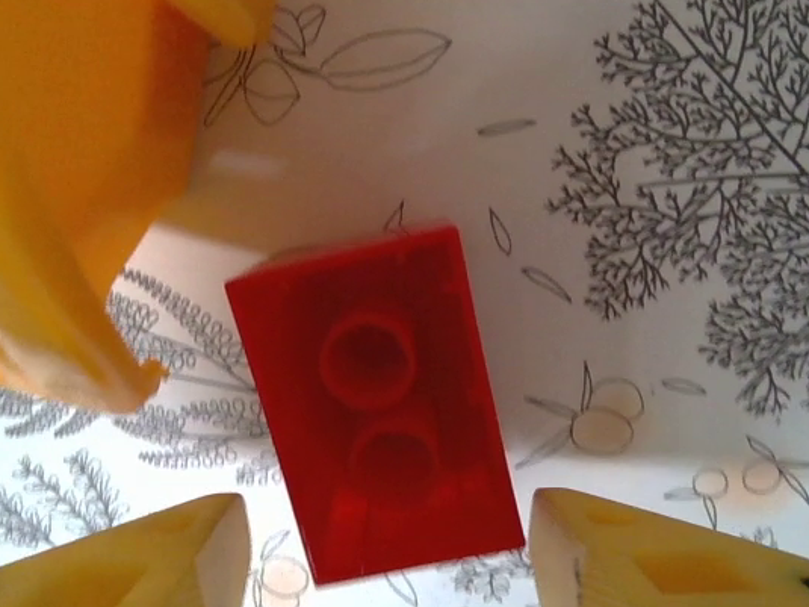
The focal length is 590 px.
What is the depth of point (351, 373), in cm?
8.5
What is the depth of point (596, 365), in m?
0.10
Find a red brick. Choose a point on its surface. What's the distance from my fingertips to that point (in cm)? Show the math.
Where the fingertips would meet: at (390, 518), depth ~ 9.3 cm
Red brick: at (378, 401), depth ~ 8.3 cm
Forward = object depth - fingertip depth = 8.3 - 9.3 = -1.0 cm
Right of the fingertips ~ -0.2 cm
Down from the fingertips ~ -2.0 cm
Total distance = sqrt(forward**2 + right**2 + down**2) = sqrt((-1.0)**2 + (-0.2)**2 + (-2.0)**2) = 2.2 cm
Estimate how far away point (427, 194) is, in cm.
9.8
